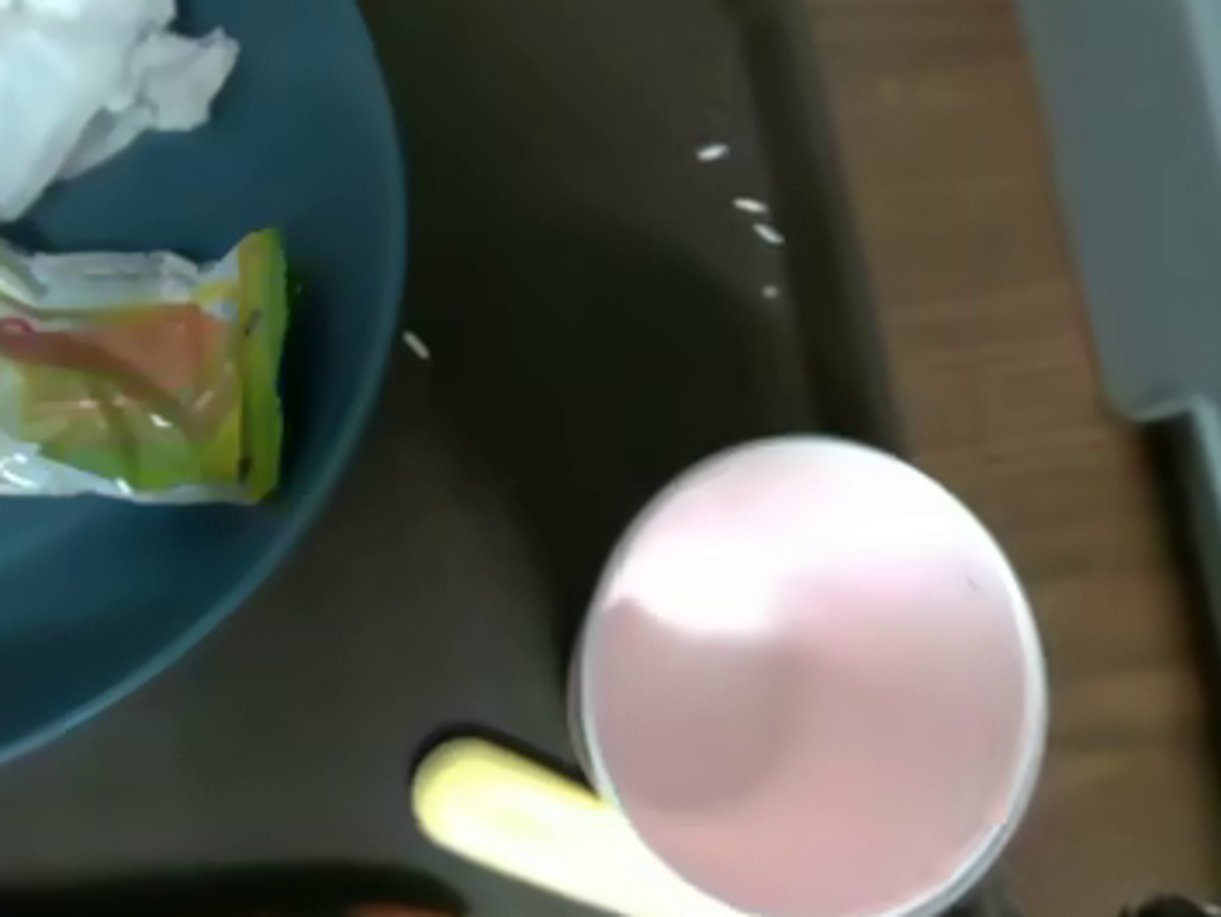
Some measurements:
* **estimated width of the pink cup at pixel x=811, y=662 (mm):** 76
